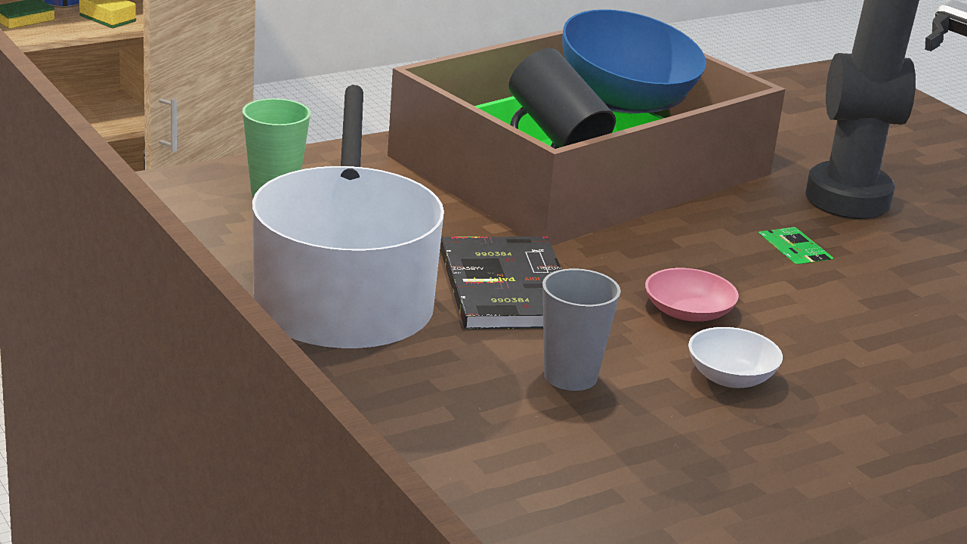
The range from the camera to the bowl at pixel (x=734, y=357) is 1.81 m.
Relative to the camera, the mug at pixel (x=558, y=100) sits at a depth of 2.01 m.
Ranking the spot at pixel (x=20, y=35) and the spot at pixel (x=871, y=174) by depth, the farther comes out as the spot at pixel (x=20, y=35).
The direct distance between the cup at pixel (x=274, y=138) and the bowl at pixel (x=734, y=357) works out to 0.60 m.
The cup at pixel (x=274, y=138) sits 2.01 m from the camera.
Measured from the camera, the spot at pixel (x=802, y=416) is 1.72 m away.
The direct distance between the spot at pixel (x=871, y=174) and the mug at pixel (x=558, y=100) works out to 0.42 m.
